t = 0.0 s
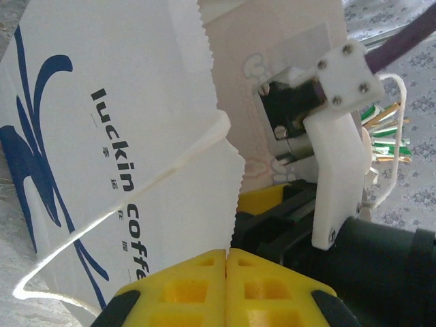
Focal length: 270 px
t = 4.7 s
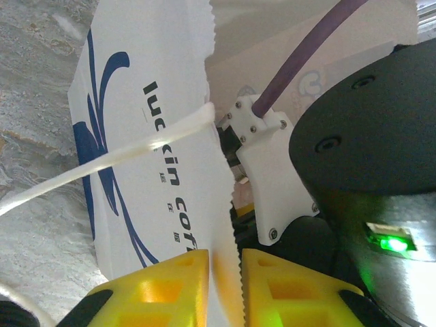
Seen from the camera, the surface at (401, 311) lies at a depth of 71 millimeters.
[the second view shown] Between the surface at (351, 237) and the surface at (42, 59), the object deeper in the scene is the surface at (42, 59).
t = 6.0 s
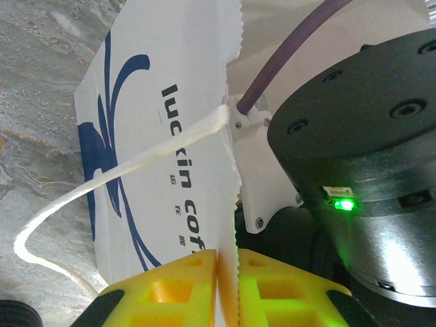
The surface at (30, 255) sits 273 millimeters from the camera.
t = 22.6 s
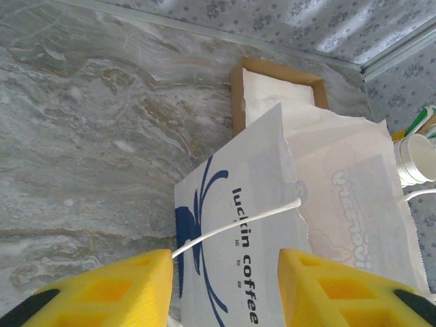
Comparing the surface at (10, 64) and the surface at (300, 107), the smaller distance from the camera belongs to the surface at (300, 107).
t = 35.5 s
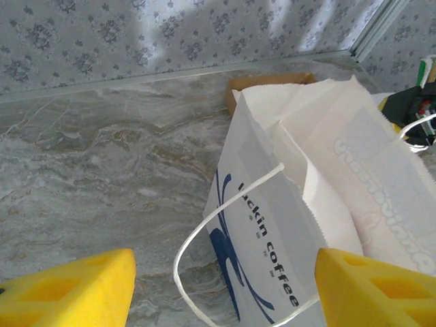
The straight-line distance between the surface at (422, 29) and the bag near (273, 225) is 775 millimeters.
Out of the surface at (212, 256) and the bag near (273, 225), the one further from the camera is the surface at (212, 256).
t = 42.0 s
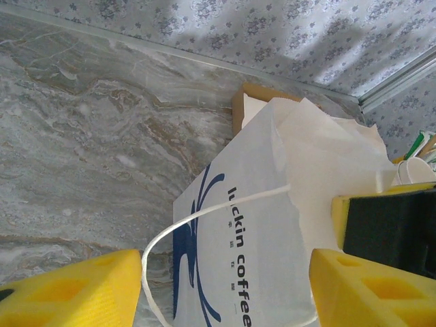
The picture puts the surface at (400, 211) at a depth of 138 millimeters.
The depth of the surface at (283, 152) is 180 millimeters.
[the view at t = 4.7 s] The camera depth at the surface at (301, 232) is 140 millimeters.
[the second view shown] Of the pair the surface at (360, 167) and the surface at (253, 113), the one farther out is the surface at (253, 113).
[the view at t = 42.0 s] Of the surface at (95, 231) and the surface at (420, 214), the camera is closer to the surface at (420, 214).
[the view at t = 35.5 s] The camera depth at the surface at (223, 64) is 677 millimeters.
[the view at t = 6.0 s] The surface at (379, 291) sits 90 millimeters from the camera.
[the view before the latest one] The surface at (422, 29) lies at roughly 682 millimeters from the camera.
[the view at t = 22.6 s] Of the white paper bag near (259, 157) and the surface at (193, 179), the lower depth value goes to the white paper bag near (259, 157).
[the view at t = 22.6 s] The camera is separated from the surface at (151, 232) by 408 millimeters.
